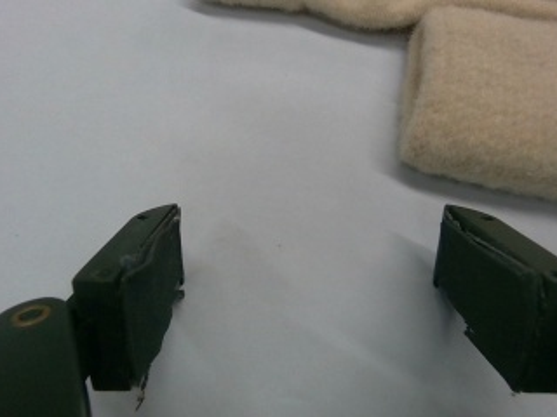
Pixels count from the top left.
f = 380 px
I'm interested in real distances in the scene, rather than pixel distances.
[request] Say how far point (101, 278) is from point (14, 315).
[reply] 1.5cm
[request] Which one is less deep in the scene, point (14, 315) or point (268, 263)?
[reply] Point (14, 315)
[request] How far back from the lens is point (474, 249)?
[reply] 7.7cm
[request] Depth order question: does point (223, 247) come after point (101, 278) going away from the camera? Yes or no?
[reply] Yes
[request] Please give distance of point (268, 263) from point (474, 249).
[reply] 5.4cm
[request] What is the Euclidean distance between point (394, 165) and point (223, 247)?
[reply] 6.2cm
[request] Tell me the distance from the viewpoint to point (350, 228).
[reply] 11.4cm
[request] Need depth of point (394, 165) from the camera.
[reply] 12.5cm
